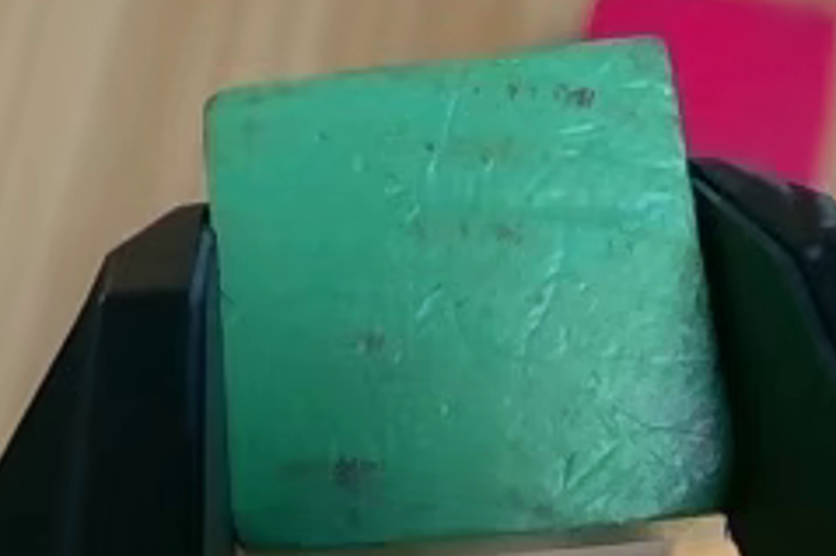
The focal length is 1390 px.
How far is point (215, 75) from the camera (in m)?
0.266
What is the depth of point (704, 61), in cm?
22.2
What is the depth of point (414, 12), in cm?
27.2
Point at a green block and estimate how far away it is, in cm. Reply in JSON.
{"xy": [463, 291], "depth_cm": 11.7}
